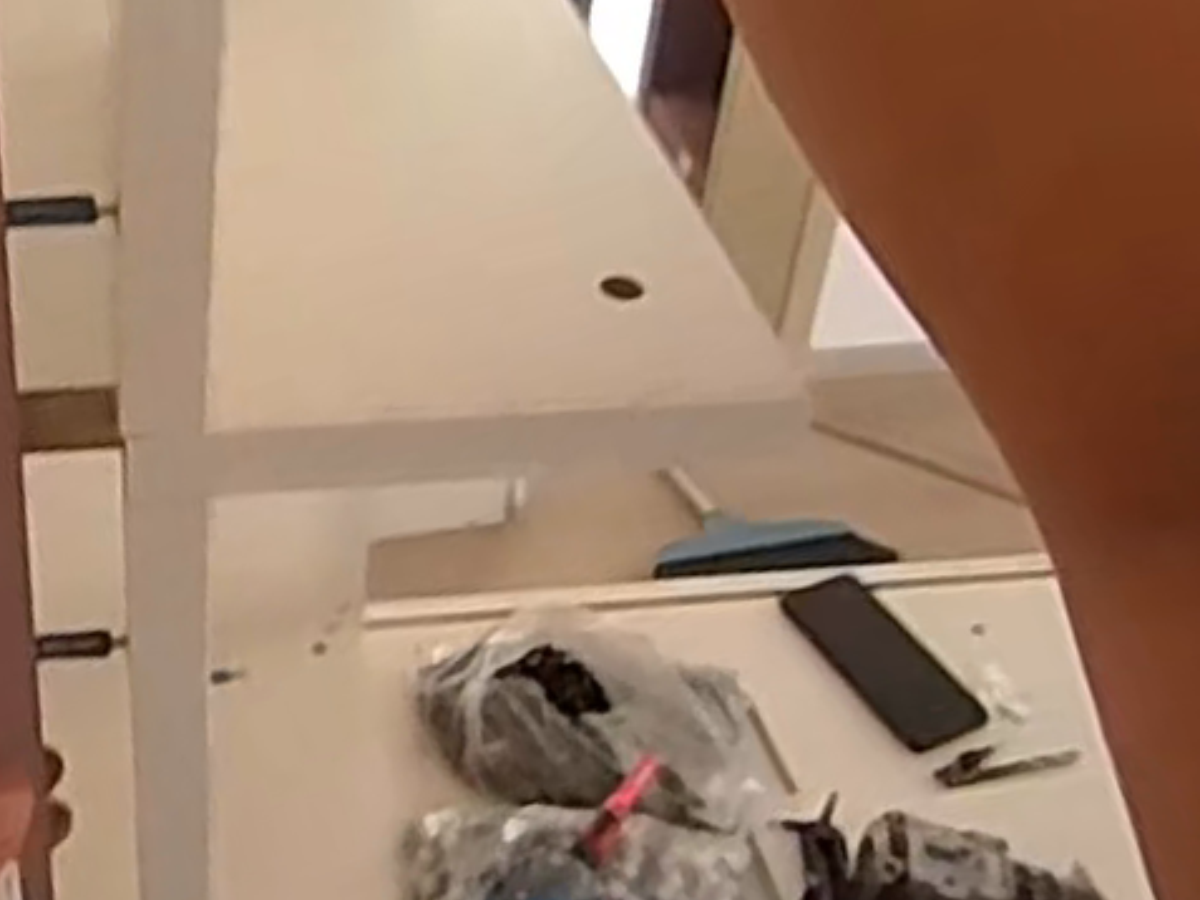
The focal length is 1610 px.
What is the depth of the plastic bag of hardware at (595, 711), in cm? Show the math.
Edge pixels: (413, 700), (763, 739)
Real span ≈ 23.7 cm
Span in the image = √((763 - 413)² + (739 - 700)²) = 352 px
Distance from the camera = focal length × real span / span in the image = 1610 × 23.7 / 352 = 108.4 cm
